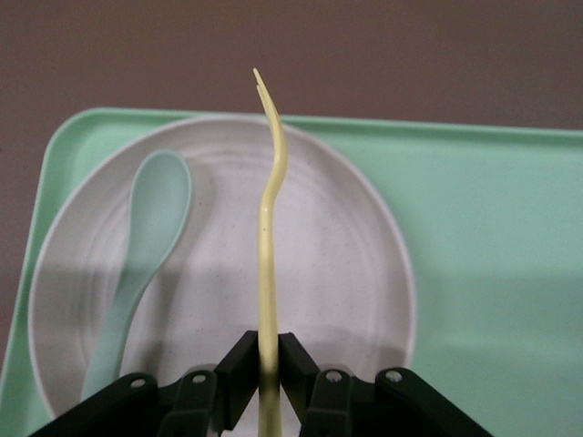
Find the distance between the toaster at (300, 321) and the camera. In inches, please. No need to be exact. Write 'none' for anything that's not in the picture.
none

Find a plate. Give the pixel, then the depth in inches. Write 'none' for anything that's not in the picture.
(346, 264), 8 inches

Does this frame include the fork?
yes

